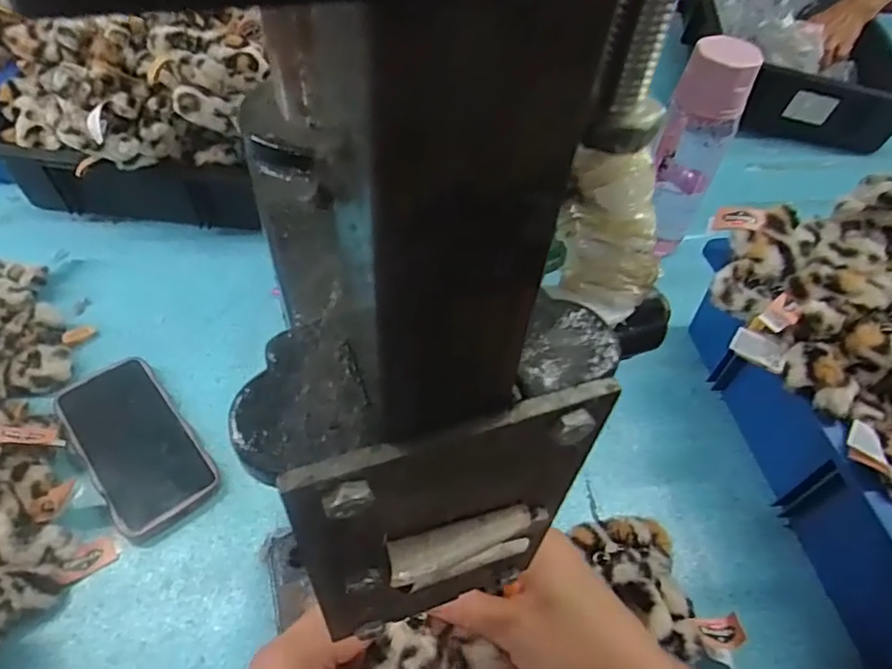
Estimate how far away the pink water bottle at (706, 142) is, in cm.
64.6
